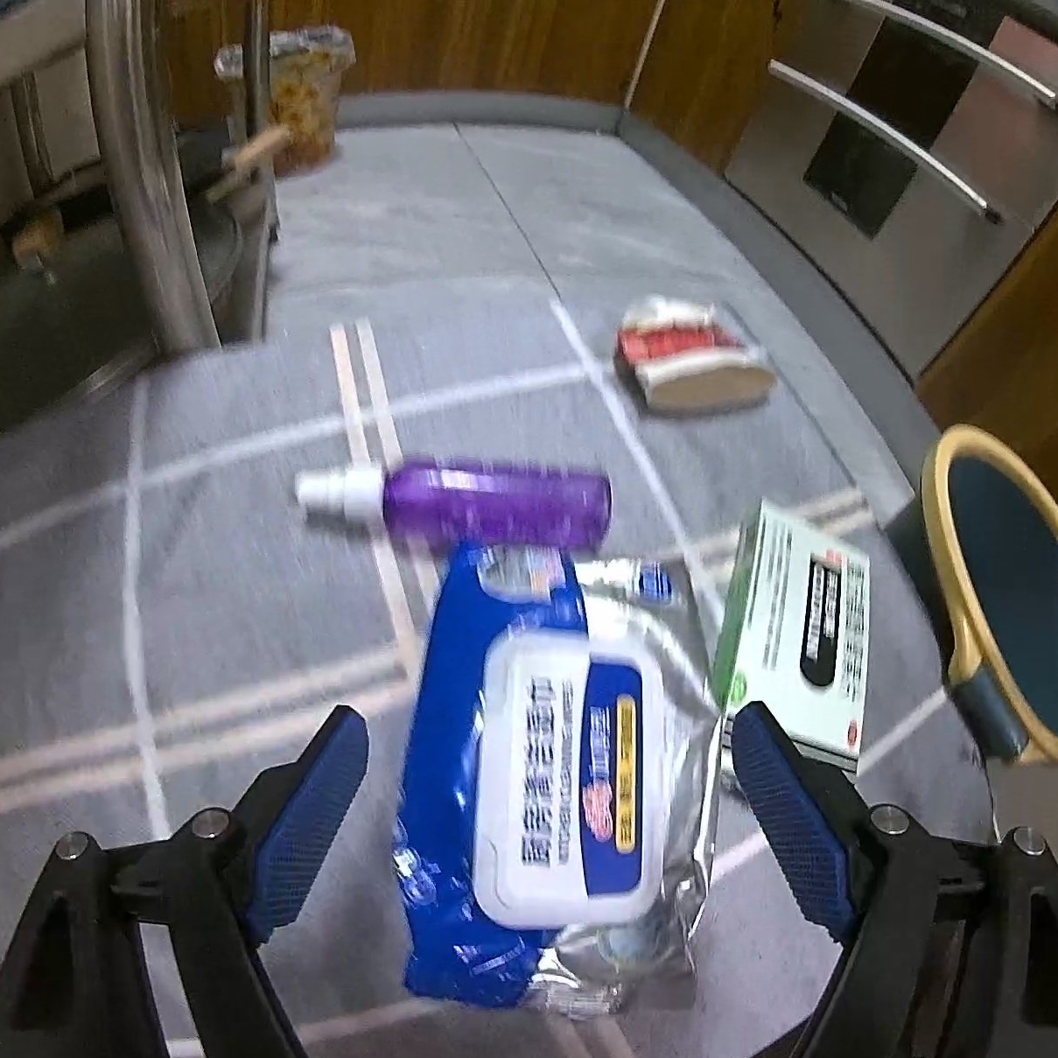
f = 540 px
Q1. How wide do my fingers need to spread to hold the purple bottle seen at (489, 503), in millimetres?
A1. 35 mm

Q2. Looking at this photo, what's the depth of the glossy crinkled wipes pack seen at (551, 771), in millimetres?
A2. 157 mm

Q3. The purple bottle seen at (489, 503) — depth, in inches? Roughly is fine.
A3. 8 in

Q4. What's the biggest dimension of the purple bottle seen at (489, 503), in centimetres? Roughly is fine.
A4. 13 cm

